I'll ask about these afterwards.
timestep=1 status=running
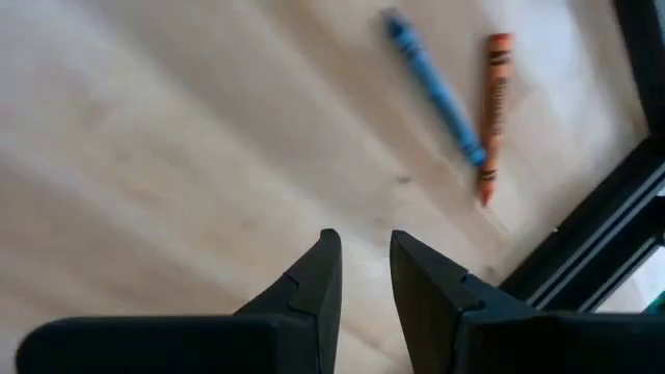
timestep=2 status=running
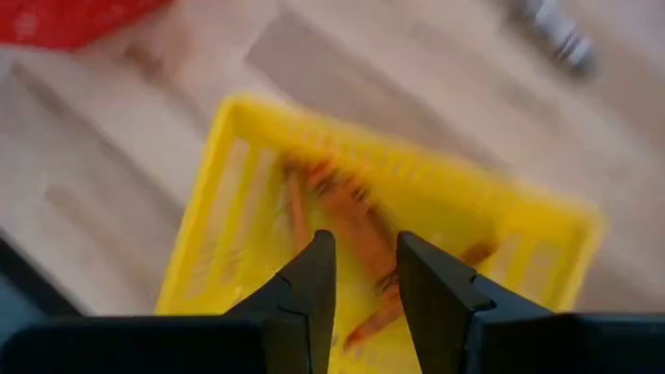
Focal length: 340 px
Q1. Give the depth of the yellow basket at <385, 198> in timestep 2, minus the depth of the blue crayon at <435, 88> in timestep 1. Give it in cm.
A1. 3.0 centimetres

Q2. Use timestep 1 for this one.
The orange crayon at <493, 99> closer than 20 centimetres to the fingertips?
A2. yes

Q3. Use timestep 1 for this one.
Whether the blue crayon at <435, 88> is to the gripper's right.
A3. yes

